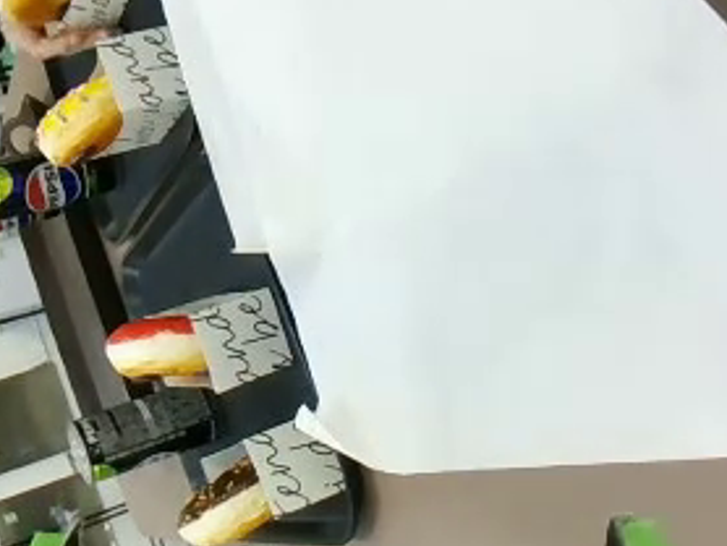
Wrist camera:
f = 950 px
Q: Distance of the point at x=605, y=176 from the lens? Answer in cm.
A: 29.0 centimeters
Q: whats closer to the camera the point at x=152, y=45 or the point at x=11, y=377
A: the point at x=152, y=45
Q: Along the viewing direction, how far away is the point at x=113, y=1? Answer in cm.
A: 63.6 centimeters
Q: Which is further into the scene, the point at x=430, y=497 or the point at x=584, y=296?
A: the point at x=430, y=497
Q: please estimate depth for the point at x=388, y=228
Answer in cm.
A: 40.2 centimeters
